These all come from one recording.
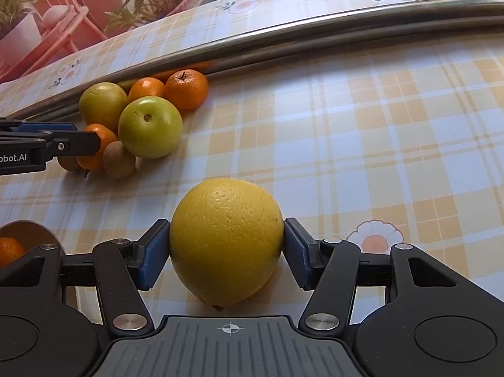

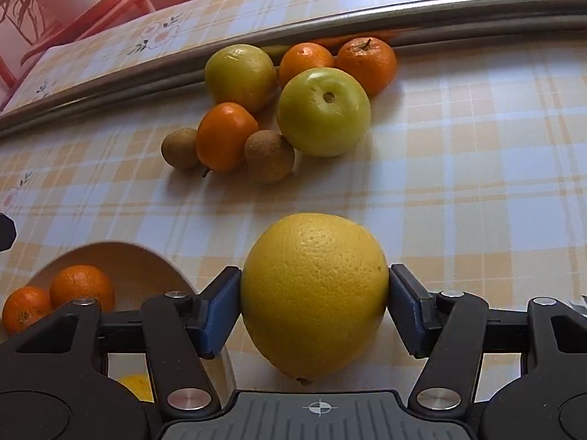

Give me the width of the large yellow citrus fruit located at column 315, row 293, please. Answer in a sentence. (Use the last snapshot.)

I'd say 4.4 centimetres.

